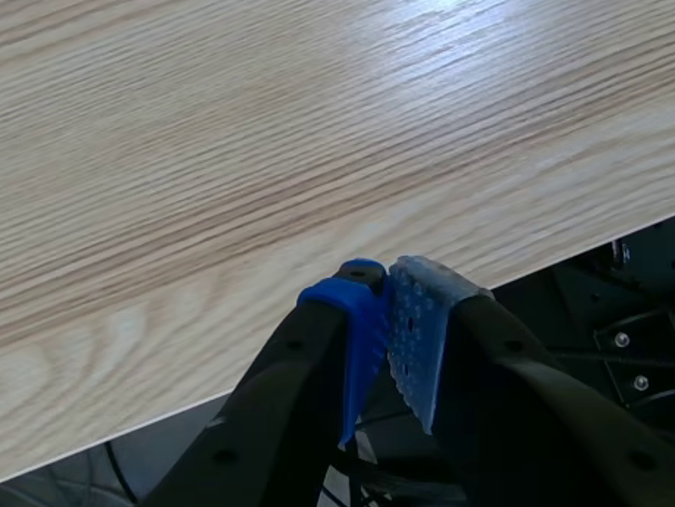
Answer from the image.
Along the viewing direction, how far away is the spot at x=138, y=321?
A: 695 millimeters
B: 173 millimeters
C: 1393 millimeters
D: 347 millimeters
=> B
Which sits further from the lens, the spot at x=509, y=473 or the spot at x=614, y=122?
A: the spot at x=509, y=473
B: the spot at x=614, y=122
=> B
how far is the spot at x=138, y=321 from the spot at x=661, y=59 in real life
A: 273 millimeters
B: 411 millimeters
C: 181 millimeters
D: 120 millimeters
=> C
Would the spot at x=34, y=2 be more than 400 millimeters from the camera in this shot?
A: No
B: Yes
=> A
How long would a straight line from the spot at x=506, y=250 to the spot at x=509, y=473 be?
A: 69 millimeters
B: 48 millimeters
C: 100 millimeters
D: 33 millimeters
=> C
Give the depth of the spot at x=661, y=59 relative to the camera.
A: 179 millimeters
B: 83 millimeters
=> A
What distance is the spot at x=151, y=328 from the camera at?
A: 283 millimeters
B: 173 millimeters
=> B
How far does the camera sit from the spot at x=506, y=250?
A: 670 millimeters
B: 341 millimeters
C: 173 millimeters
=> C
